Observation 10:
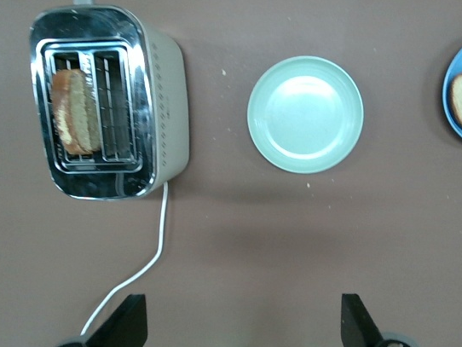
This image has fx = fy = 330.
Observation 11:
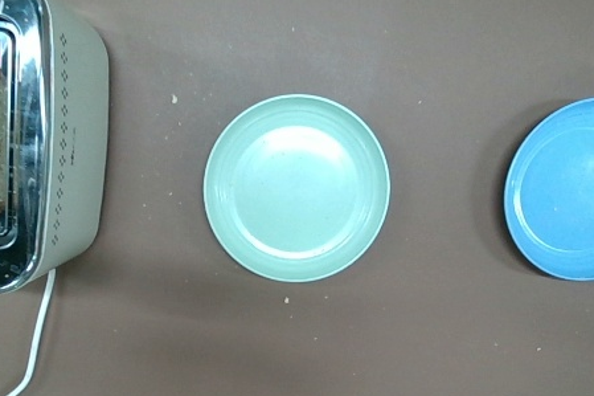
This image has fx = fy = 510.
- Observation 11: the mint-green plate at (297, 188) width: 7.8 inches
